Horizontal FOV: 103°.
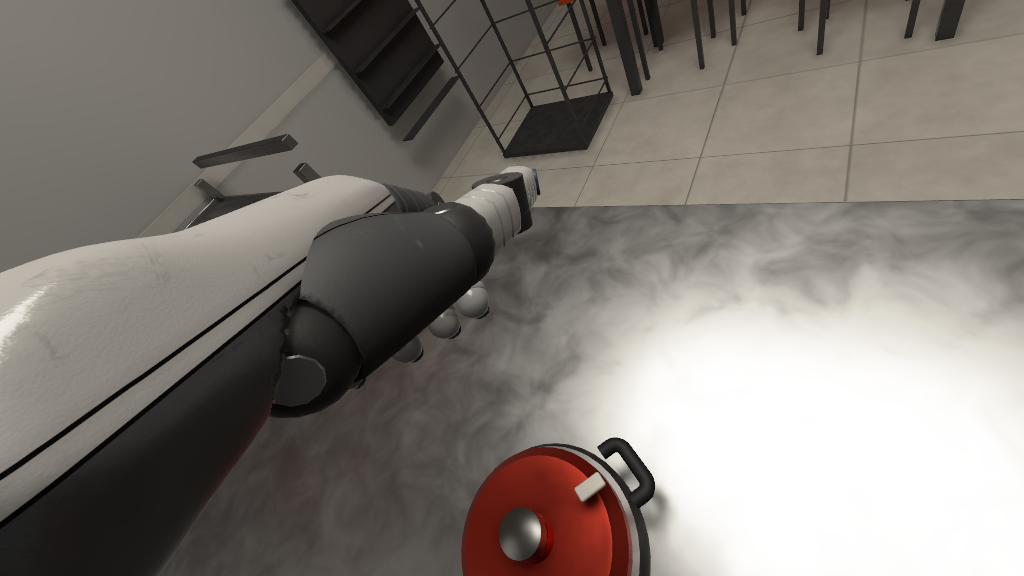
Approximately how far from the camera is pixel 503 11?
9.919ft

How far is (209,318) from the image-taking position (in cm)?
7.6

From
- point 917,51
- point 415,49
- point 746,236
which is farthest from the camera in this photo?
point 415,49

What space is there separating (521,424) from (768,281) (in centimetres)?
29.3

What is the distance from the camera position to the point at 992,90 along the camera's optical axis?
4.376 feet

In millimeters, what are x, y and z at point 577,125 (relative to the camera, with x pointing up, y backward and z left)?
(810, -2042, -326)

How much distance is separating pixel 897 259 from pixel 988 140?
4.833 feet

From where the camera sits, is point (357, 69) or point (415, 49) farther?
point (415, 49)

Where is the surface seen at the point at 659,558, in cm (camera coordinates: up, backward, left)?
(-21.3, -32.3, -11.6)

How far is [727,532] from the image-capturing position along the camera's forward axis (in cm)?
31.3

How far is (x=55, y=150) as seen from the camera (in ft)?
4.441

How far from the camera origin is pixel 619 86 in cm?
236.0

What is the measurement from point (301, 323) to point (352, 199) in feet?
0.181

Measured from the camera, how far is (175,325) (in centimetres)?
7.1

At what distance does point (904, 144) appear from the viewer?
1.364 m

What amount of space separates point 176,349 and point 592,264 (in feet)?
1.603

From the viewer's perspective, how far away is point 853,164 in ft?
4.613

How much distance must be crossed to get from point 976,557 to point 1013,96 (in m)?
1.830

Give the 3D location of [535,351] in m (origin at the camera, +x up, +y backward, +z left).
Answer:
(-0.076, -0.491, -0.028)

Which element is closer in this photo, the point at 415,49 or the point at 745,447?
the point at 745,447

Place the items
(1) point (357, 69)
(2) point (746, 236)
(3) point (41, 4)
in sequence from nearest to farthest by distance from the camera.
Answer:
(2) point (746, 236), (3) point (41, 4), (1) point (357, 69)

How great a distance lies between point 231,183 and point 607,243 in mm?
1850

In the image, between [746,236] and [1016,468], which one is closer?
[1016,468]
